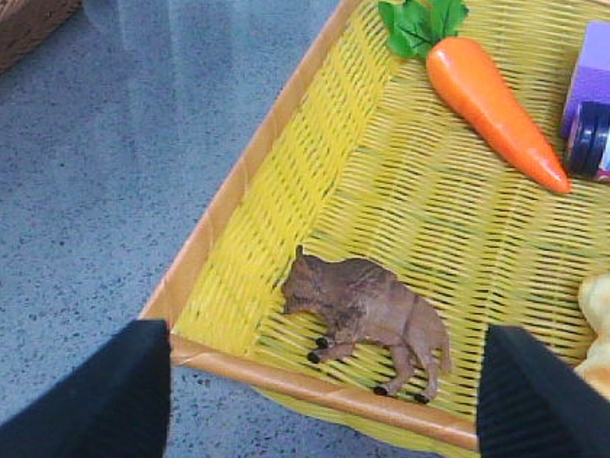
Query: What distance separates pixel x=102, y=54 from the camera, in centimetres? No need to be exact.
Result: Roughly 55cm.
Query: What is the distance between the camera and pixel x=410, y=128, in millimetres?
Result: It's about 489mm away.
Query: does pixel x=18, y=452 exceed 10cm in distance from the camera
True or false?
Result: False
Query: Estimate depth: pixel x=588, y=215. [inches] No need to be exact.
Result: Looks like 17in.
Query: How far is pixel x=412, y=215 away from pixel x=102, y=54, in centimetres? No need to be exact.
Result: Close to 28cm.
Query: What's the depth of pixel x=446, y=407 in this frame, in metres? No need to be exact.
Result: It's 0.33m away.
